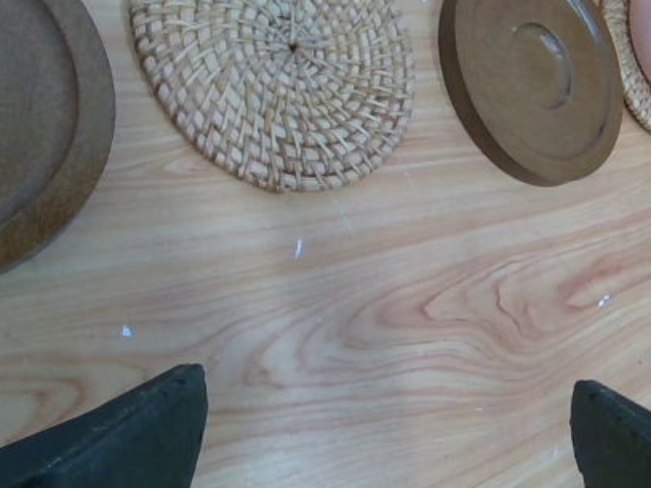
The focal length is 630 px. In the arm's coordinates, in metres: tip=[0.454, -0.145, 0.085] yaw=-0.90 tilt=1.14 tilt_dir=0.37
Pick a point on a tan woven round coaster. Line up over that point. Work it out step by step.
Tan woven round coaster: pixel (274, 45)
Where the gripper would land: (272, 392)
Offset right in the image ≈ -0.012 m
Offset up in the image ≈ 0.119 m
Image right, in the arm's axes = (cos(yaw), sin(yaw)) = (cos(-0.90), sin(-0.90)) = (0.622, -0.783)
Image up, in the arm's axes = (-sin(yaw), cos(yaw)) = (0.783, 0.622)
Move = offset right × image right + offset up × image up = -0.012 × (0.622, -0.783) + 0.119 × (0.783, 0.622) = (0.086, 0.083) m
Target = tip + move = (0.454, -0.145) + (0.086, 0.083) = (0.540, -0.062) m
Distance to move = √(0.086² + 0.083²) = 0.120 m
Lined up already (within 0.02 m)? 0.120 ≥ 0.02, so no
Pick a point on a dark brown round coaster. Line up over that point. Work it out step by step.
Dark brown round coaster: pixel (527, 50)
Where the gripper would land: (272, 392)
Offset right in the image ≈ 0.109 m
Offset up in the image ≈ 0.160 m
Image right, in the arm's axes = (cos(yaw), sin(yaw)) = (cos(-0.90), sin(-0.90)) = (0.622, -0.783)
Image up, in the arm's axes = (-sin(yaw), cos(yaw)) = (0.783, 0.622)
Move = offset right × image right + offset up × image up = 0.109 × (0.622, -0.783) + 0.160 × (0.783, 0.622) = (0.193, 0.014) m
Target = tip + move = (0.454, -0.145) + (0.193, 0.014) = (0.647, -0.131) m
Distance to move = √(0.193² + 0.014²) = 0.194 m
Lined up already (within 0.02 m)? 0.194 ≥ 0.02, so no
